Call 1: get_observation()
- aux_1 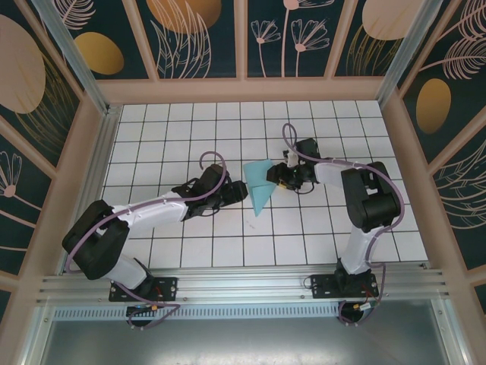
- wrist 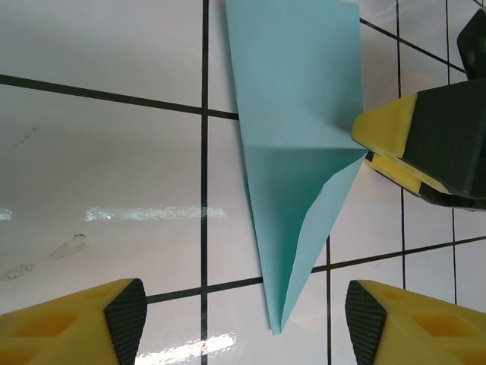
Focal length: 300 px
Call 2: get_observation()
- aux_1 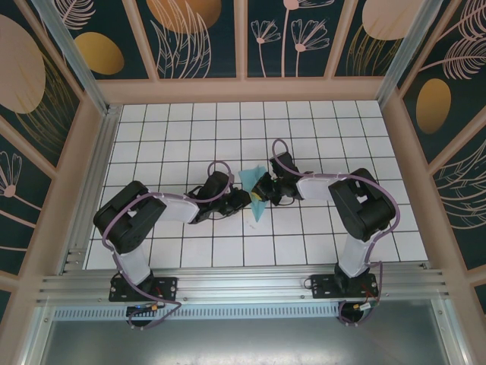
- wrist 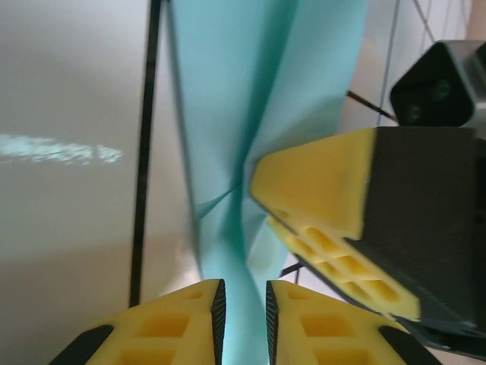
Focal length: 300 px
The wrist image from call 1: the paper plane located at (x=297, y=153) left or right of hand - Right.
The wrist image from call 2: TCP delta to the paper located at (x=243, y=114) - 0.1 cm to the left, then 4.6 cm up, then 4.2 cm forward.
